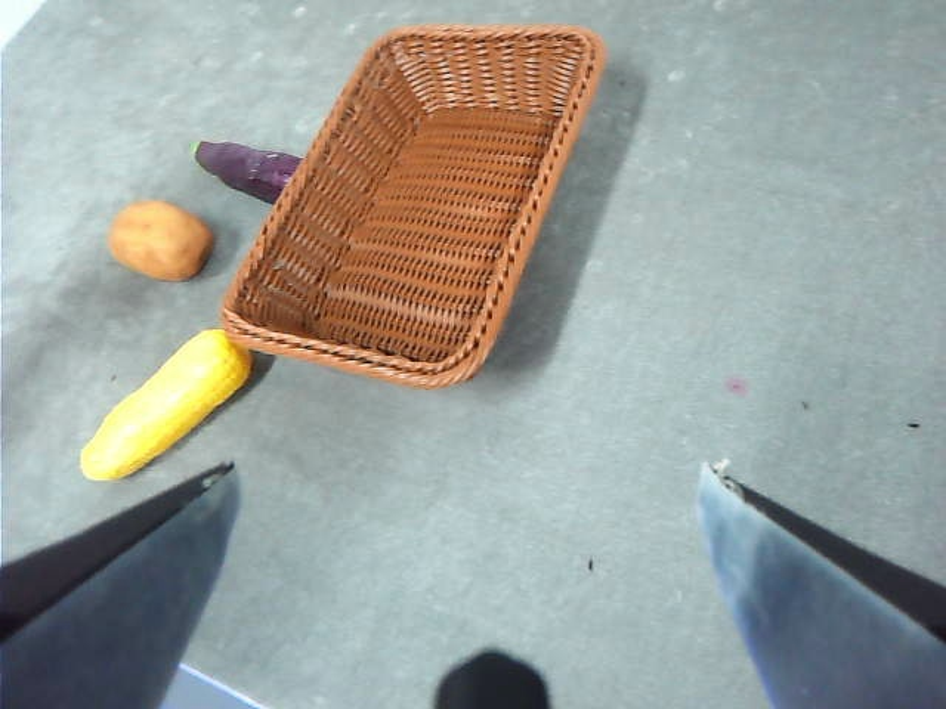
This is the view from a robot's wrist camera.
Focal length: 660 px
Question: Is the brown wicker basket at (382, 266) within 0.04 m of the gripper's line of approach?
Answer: No

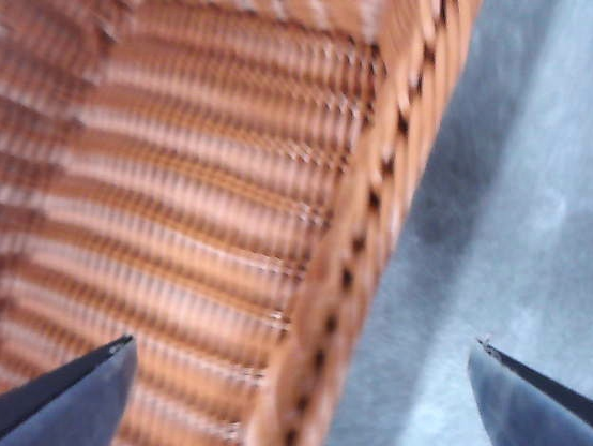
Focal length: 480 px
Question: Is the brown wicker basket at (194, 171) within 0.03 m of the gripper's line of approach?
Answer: No

